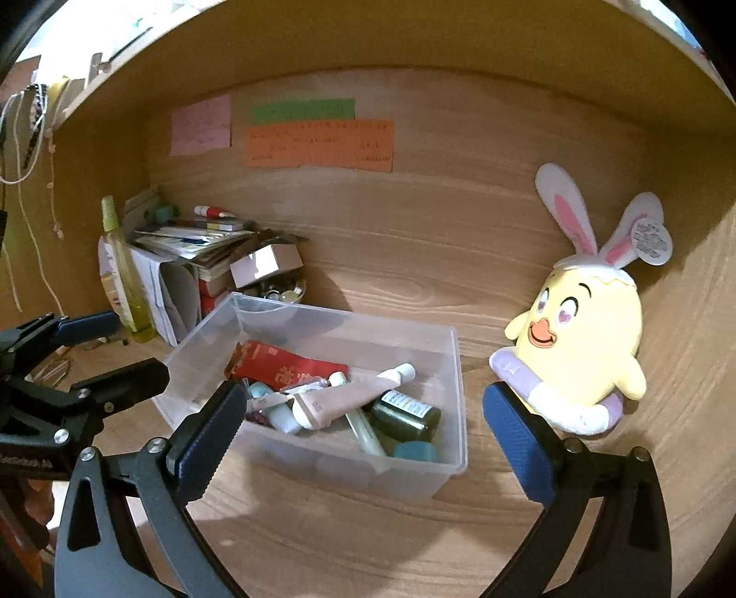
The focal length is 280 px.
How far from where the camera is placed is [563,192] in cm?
23.0

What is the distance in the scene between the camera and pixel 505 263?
32.0 cm

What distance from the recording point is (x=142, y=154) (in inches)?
14.31

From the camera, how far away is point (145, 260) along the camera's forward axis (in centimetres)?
27.4

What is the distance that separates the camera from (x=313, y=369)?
1.032 ft

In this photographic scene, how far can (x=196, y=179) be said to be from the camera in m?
0.380

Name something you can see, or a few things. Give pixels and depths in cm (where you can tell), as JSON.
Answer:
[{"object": "yellow plush chick", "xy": [584, 341], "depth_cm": 19.0}, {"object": "red packet", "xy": [285, 368], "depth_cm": 30.3}, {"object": "dark green bottle", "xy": [407, 414], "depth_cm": 22.3}, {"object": "clear plastic bin", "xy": [453, 400]}, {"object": "pink tube", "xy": [350, 398], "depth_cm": 23.5}]

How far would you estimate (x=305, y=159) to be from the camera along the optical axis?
0.326m

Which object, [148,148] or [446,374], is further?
[148,148]

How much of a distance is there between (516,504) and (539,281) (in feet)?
0.866

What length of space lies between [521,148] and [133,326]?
560mm

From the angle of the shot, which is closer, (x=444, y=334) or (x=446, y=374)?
(x=446, y=374)

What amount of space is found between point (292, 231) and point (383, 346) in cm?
20.5

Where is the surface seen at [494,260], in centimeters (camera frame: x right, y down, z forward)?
(16.2, -5.5, 32.3)

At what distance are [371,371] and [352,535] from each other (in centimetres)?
19.1

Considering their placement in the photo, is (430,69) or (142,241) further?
(142,241)

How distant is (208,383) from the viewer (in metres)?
0.268

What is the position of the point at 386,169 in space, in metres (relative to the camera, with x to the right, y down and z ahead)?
(0.028, -0.160, 0.307)
